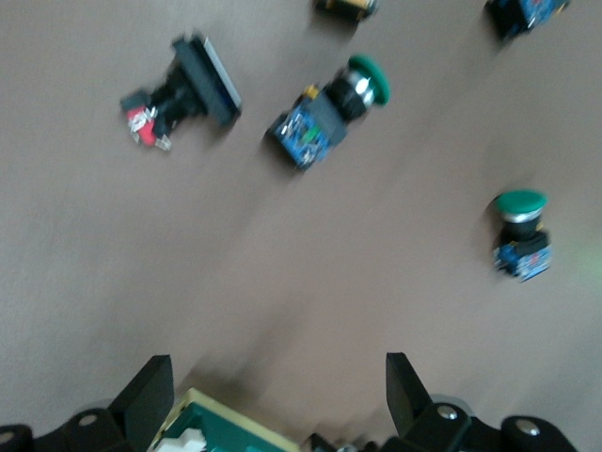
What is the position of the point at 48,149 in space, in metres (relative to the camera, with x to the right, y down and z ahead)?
(-0.148, -0.045, 0.209)

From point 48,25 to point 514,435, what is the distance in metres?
0.271

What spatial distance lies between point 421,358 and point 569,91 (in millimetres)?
279

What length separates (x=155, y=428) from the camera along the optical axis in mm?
132

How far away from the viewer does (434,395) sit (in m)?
0.367

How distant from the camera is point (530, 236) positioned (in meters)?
0.318

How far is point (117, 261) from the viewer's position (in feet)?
0.777

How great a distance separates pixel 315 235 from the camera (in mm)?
278

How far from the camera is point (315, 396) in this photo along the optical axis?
12.53 inches

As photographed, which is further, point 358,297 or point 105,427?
point 358,297

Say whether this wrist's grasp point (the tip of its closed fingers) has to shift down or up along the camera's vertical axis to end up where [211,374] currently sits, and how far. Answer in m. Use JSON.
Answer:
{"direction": "down", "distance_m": 0.053}

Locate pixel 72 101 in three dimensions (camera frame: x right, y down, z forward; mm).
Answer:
(-132, -73, 207)

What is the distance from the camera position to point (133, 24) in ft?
0.679

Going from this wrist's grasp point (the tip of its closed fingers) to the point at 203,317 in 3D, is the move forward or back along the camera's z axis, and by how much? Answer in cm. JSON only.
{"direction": "forward", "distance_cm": 10.2}

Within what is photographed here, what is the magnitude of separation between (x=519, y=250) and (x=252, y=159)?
24.5 centimetres

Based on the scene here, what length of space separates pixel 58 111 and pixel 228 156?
9.9 centimetres

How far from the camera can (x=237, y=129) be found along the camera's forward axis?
24.0 cm

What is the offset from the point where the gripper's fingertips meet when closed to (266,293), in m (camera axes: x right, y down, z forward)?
(-0.017, -0.010, 0.114)

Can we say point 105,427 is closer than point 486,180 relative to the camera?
Yes

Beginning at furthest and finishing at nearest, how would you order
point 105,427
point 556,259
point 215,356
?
point 556,259, point 215,356, point 105,427

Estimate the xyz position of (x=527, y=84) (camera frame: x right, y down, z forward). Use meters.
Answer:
(0.191, -0.122, 0.307)

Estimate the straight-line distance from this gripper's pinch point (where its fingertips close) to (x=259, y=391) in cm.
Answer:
15.5

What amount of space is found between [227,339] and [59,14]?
8.99 inches

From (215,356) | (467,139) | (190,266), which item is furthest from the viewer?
(467,139)

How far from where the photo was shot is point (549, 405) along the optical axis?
0.437 meters

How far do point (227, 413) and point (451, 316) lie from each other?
8.66 inches

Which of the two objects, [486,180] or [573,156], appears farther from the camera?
[573,156]
